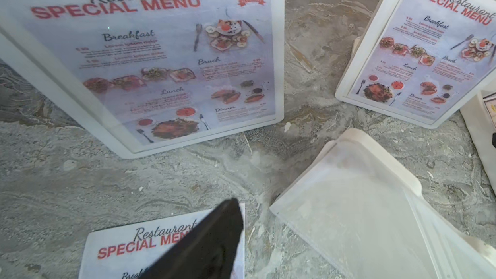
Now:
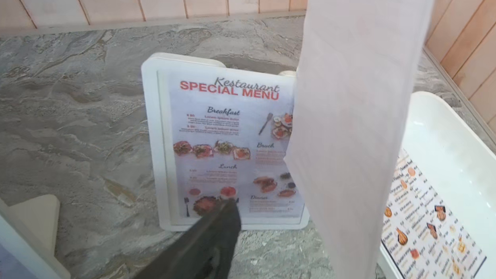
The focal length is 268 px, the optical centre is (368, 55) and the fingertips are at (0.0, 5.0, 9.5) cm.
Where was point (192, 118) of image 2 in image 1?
[408, 21]
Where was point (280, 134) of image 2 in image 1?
[467, 54]
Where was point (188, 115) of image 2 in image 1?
[407, 18]
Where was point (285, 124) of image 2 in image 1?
[477, 47]
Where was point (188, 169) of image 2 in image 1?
[380, 60]
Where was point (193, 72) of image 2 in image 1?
out of view
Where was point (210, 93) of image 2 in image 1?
[436, 5]
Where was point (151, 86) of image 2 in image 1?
out of view
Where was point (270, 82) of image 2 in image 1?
[491, 8]
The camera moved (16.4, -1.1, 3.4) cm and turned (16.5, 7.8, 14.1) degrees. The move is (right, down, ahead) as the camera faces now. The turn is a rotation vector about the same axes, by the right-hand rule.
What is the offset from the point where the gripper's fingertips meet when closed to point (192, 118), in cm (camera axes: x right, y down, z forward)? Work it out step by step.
Match in image 1: (408, 21)
Lens distortion: small
Corrected for the turn = (408, 21) rotated by (-16.5, -7.8, -14.1) degrees = (371, 94)
Shift in x = 371 - 192 = 179 px
Pixels from centre = 371 - 368 = 3 px
Depth = (focal length * move right - pixels from centre * move ahead) / shift = (268 * 16.4 - 3 * 3.4) / 179 = (4395.2 - 10.2) / 179 = 4385 / 179 = 24.5 cm
Right of the camera ~ -16.1 cm
Down from the camera ~ 5.4 cm
From the fingertips = (right, down, depth) - fingertips = (-16.1, 5.4, 24.5) - (0.0, 5.0, 9.5) = (-16.1, 0.4, 15.0) cm
Between the fingers? no
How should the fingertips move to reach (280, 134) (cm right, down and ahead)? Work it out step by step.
Match in image 1: (467, 54)
Lens distortion: small
Corrected for the turn = (467, 54) rotated by (-16.5, -7.8, -14.1) degrees = (436, 111)
Shift in x = 436 - 280 = 156 px
Pixels from centre = 436 - 368 = 68 px
Depth = (focal length * move right - pixels from centre * move ahead) / shift = (268 * 16.4 - 68 * 3.4) / 156 = (4395.2 - 231.2) / 156 = 4164 / 156 = 26.7 cm
Right of the camera ~ -8.8 cm
Down from the camera ~ 7.4 cm
From the fingertips = (right, down, depth) - fingertips = (-8.8, 7.4, 26.7) - (0.0, 5.0, 9.5) = (-8.8, 2.4, 17.2) cm
Between the fingers? no
